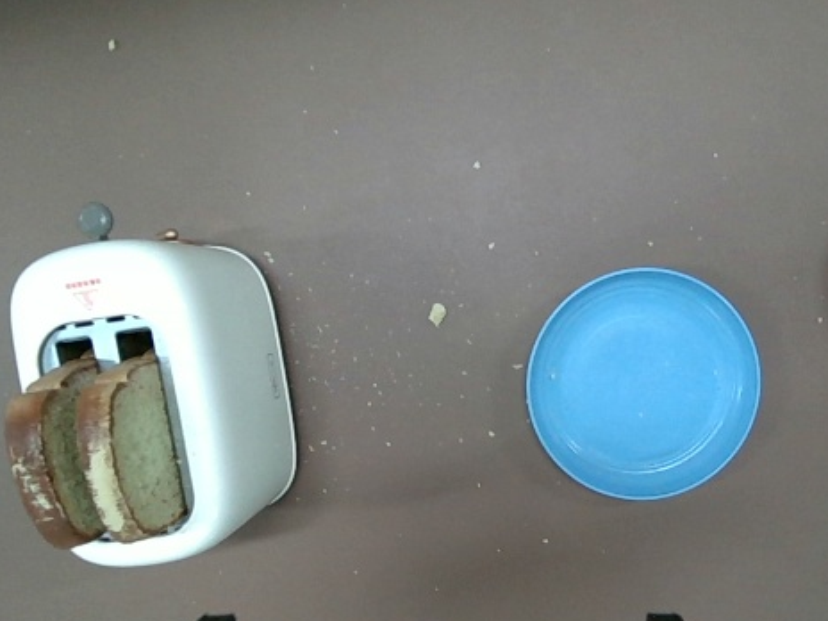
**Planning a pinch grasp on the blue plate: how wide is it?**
Maybe 197 millimetres.

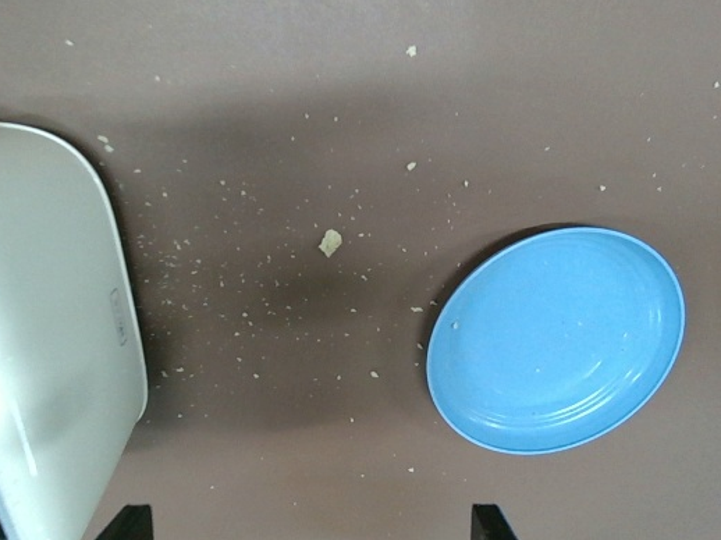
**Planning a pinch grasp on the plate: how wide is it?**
Maybe 197 millimetres.

